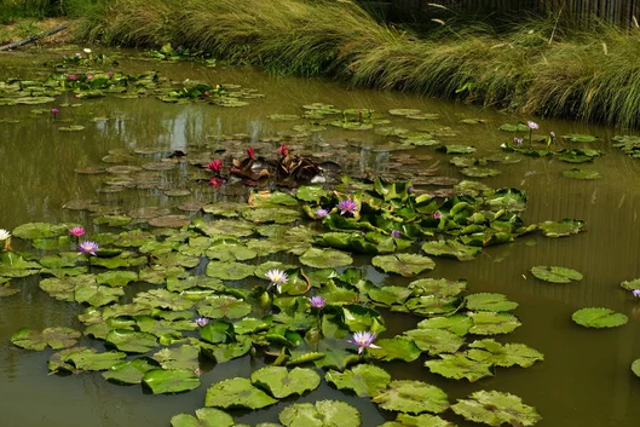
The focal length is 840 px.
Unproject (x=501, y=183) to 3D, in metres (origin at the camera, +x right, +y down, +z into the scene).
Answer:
(0.99, -0.16, 4.60)

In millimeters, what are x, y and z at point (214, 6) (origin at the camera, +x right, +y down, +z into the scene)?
(-1197, -2352, 9542)

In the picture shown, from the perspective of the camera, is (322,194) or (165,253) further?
(322,194)

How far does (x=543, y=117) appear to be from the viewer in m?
6.32

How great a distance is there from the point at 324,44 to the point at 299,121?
2.25 meters

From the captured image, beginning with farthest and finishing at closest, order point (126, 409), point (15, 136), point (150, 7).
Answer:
point (150, 7)
point (15, 136)
point (126, 409)

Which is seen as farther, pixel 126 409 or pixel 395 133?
pixel 395 133

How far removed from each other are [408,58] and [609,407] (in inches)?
209

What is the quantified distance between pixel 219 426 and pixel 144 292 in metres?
0.97

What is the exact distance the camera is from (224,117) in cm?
628

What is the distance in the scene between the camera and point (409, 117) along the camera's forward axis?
6.25 metres

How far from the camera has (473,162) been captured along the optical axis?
16.1 ft

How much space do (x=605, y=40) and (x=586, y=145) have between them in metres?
1.74

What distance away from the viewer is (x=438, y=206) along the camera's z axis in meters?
4.04

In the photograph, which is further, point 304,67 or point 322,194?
point 304,67

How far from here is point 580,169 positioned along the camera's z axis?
479cm

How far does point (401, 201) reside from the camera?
4030 millimetres

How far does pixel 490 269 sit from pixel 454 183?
3.87 feet

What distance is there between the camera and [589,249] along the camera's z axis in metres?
3.57

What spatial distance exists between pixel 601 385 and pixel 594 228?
1.48 metres

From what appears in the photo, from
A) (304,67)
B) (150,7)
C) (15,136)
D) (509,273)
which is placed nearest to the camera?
(509,273)

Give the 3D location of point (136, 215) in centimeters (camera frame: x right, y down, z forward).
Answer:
(-87, 1, 394)

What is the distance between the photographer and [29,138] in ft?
18.3
